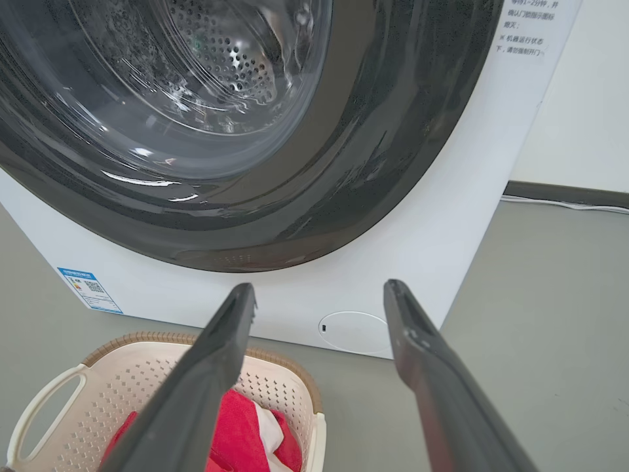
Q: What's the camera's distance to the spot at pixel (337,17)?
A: 224 mm
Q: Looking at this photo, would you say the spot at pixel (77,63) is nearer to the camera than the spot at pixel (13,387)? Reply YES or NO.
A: YES
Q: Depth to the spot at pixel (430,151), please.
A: 255 mm
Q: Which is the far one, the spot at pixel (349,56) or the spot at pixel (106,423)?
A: the spot at pixel (106,423)
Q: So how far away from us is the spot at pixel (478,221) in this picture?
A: 345 mm
